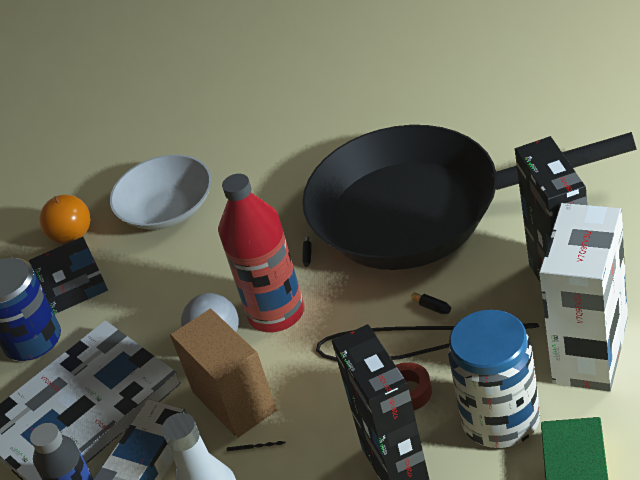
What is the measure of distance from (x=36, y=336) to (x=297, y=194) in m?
0.382

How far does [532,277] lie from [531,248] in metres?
0.042

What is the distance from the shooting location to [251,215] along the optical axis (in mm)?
1493

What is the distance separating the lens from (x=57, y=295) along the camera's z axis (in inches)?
65.98

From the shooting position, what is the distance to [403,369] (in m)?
1.492

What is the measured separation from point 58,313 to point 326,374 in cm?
37.1

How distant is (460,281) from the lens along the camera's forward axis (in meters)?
1.598

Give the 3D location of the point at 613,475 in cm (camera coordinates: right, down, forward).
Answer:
(29.3, 23.5, 136.5)

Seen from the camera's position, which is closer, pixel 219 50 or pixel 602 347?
pixel 602 347

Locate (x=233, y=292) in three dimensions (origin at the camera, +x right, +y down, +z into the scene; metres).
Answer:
(-0.105, 0.064, 1.658)

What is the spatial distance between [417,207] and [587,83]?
0.310m

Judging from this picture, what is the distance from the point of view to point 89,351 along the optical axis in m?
1.604

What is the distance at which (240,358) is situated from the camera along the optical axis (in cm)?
144.0

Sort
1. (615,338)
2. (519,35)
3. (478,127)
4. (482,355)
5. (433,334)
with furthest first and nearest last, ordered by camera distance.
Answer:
(519,35) > (478,127) > (433,334) > (615,338) > (482,355)

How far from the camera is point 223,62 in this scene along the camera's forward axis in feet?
6.597

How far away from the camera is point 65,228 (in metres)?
1.745

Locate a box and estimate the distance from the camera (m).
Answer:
(380, 406), 1.279 m

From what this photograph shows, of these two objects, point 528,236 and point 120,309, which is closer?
point 528,236
